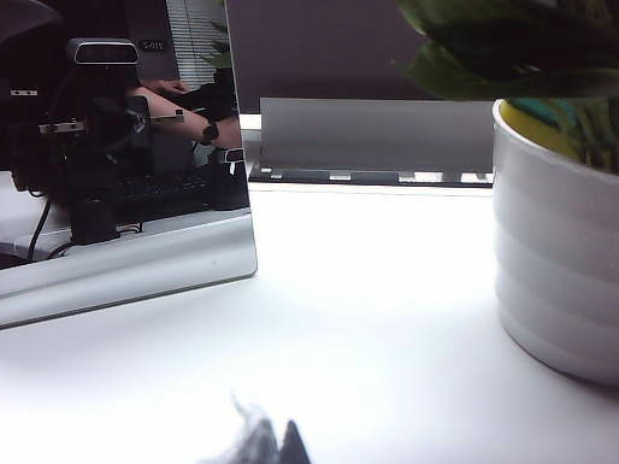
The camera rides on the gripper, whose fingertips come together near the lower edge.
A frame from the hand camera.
(1) Relative to my gripper, is the potted plant at pixel <595, 71> on the left or the right?
Solution: Pretty sure it's right.
(2) if the hand moves 5 centimeters straight ahead, does it still fall short of the potted plant at pixel <595, 71>
Reply YES or NO.
Solution: YES
